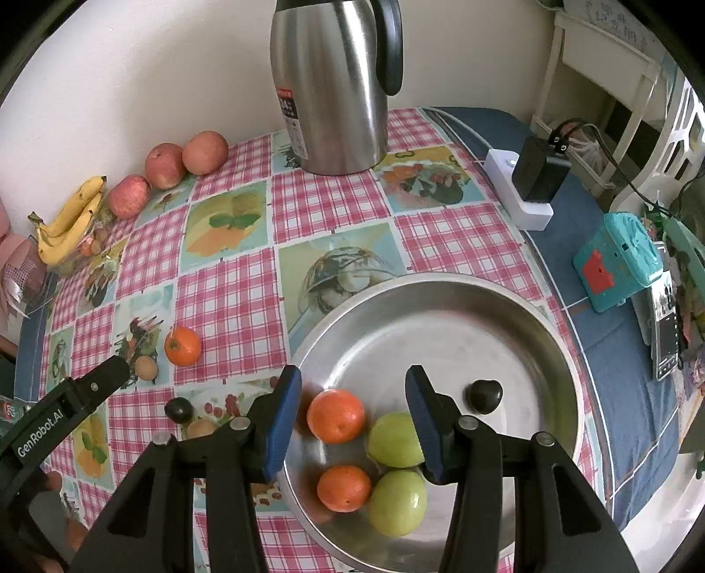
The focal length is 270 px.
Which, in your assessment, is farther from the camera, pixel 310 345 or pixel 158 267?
pixel 158 267

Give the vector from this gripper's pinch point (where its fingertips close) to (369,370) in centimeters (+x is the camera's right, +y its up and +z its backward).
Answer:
(1.3, -1.6, -7.5)

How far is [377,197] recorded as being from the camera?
277mm

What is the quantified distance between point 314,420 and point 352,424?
0.025 metres

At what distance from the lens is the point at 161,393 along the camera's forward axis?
208 millimetres

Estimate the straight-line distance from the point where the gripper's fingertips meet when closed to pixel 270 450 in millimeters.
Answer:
66

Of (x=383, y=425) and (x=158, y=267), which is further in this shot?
(x=158, y=267)

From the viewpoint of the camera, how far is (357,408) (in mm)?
170

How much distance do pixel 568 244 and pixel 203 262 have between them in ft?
1.377

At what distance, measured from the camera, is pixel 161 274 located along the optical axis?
265mm

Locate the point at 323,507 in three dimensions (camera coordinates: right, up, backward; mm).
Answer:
(-20, -143, -150)

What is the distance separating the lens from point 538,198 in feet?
0.717

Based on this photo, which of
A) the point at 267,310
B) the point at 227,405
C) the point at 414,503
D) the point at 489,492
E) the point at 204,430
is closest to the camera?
the point at 489,492

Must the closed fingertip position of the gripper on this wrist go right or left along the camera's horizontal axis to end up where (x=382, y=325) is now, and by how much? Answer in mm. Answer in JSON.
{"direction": "right", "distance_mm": 23}

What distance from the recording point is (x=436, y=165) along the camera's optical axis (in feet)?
0.969

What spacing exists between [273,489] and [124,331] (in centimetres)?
25.4

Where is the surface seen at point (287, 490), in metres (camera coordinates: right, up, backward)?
(-0.042, -0.124, -0.144)

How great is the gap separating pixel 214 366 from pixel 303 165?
0.836ft

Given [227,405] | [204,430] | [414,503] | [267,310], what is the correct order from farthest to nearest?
1. [267,310]
2. [227,405]
3. [204,430]
4. [414,503]

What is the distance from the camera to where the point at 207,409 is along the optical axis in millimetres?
201

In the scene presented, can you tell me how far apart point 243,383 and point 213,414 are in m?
0.042

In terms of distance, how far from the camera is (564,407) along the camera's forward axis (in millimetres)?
152

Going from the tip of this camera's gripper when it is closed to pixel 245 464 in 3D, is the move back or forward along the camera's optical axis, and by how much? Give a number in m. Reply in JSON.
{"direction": "back", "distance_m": 0.068}

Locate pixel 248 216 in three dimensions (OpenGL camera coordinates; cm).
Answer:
(-11.8, 9.9, -28.3)

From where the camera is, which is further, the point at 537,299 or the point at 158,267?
the point at 158,267

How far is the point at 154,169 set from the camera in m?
0.298

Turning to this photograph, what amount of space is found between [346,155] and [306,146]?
0.048m
